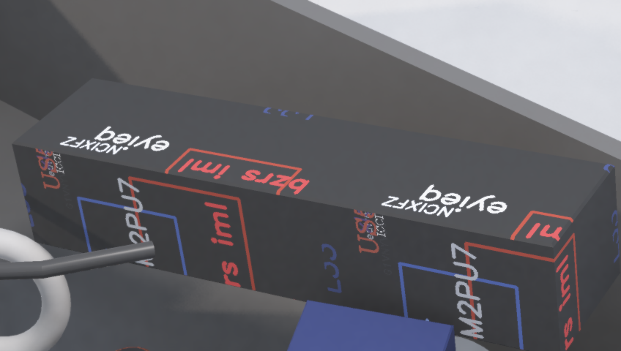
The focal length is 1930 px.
- the box at [328, 210] camera depth: 57.5 cm
- depth to the spot at [76, 165]: 62.0 cm
- deeper of the spot at [71, 111] and the spot at [328, 6]: the spot at [328, 6]
